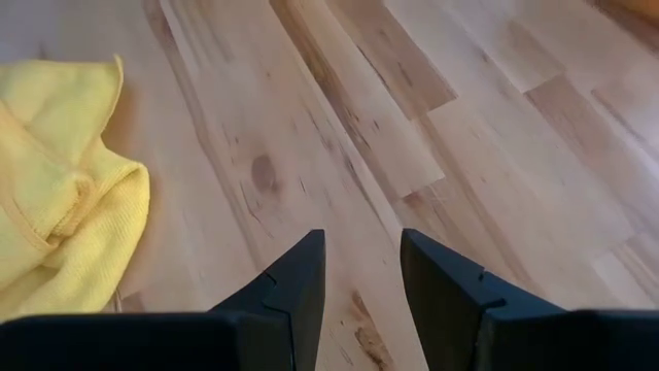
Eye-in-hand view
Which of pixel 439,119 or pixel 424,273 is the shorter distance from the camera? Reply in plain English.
Between pixel 424,273 and pixel 439,119, the nearer to the camera turns out to be pixel 424,273.
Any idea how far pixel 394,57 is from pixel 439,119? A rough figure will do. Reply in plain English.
The real-world distance between pixel 394,57 and pixel 439,119 is approximately 66 millimetres.
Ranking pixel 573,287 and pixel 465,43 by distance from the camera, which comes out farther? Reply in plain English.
Between pixel 465,43 and pixel 573,287, the one that lies farther from the camera is pixel 465,43.
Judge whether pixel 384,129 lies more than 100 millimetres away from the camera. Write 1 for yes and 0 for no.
1
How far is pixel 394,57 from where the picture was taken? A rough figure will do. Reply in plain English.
Pixel 394,57 is at a depth of 268 millimetres.
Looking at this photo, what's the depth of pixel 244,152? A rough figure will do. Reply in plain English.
The depth of pixel 244,152 is 240 millimetres.
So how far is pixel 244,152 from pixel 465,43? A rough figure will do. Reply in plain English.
A straight line from pixel 244,152 to pixel 465,43 would be 196 millimetres long.
